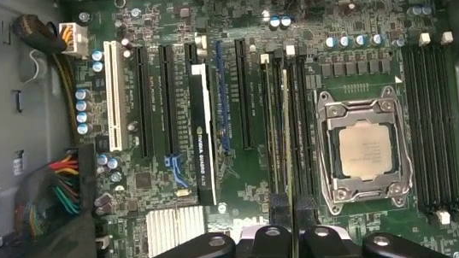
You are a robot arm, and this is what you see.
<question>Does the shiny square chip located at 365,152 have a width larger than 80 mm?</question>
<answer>no</answer>
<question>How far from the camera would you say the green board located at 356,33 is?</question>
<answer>293 mm</answer>
